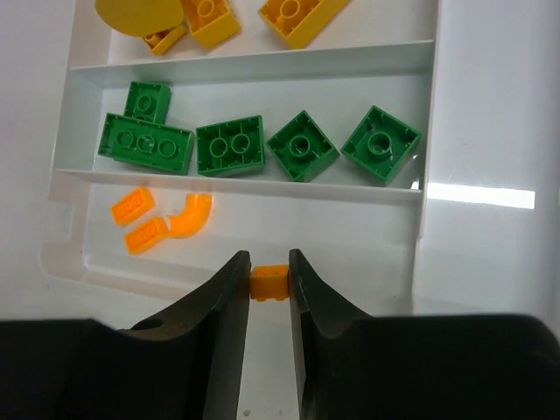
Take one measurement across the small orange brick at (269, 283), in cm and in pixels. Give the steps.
Actual span ≈ 1.4 cm
Opposite edges: (269, 265), (269, 299)
Span in the image = 299 - 265 = 34 px
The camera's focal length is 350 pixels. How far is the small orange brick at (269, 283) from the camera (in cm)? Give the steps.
Distance = focal length * actual span / span in the image = 350 * 1.4 / 34 = 14.4 cm
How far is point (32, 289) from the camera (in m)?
0.303
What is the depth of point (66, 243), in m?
0.272
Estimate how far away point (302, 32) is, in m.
0.218
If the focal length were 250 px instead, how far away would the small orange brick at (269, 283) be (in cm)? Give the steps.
Distance = focal length * actual span / span in the image = 250 * 1.4 / 34 = 10.3 cm
